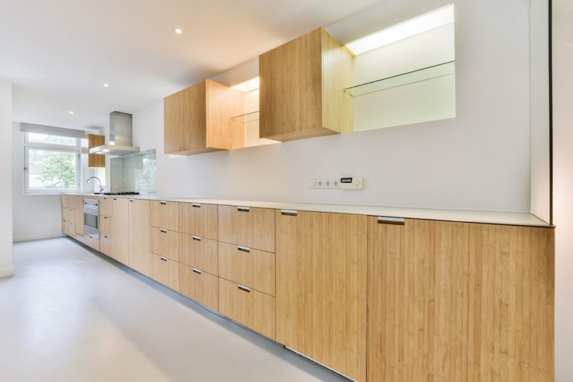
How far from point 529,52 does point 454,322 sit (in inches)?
58.7

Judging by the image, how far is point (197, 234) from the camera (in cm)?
244

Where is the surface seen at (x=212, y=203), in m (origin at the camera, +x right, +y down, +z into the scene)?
(-0.68, 0.11, 2.30)

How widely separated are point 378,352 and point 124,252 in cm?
352

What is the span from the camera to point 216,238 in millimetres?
2227

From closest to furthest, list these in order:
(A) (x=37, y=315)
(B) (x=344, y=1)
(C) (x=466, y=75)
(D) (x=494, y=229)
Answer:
(D) (x=494, y=229) < (C) (x=466, y=75) < (B) (x=344, y=1) < (A) (x=37, y=315)

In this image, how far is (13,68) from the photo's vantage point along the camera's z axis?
114 inches

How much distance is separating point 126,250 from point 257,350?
262cm

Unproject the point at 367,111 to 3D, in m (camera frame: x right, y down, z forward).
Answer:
(0.64, -0.63, 2.01)

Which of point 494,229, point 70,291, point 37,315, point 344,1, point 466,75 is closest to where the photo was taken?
point 494,229

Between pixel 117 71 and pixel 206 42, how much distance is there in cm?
140

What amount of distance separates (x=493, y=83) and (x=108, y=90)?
442cm

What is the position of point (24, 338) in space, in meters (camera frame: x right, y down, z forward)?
(-2.02, 1.14, 1.94)

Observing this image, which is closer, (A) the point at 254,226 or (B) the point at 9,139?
(A) the point at 254,226

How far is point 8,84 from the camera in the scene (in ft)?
10.7

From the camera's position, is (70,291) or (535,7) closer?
(535,7)

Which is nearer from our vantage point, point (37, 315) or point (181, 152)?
point (37, 315)

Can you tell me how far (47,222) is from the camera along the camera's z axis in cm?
573

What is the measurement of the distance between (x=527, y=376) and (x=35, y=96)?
233 inches

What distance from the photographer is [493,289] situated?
1.07m

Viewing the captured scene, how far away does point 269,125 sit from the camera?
7.05ft

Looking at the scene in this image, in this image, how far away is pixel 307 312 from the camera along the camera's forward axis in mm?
1624

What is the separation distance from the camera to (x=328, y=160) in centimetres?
213
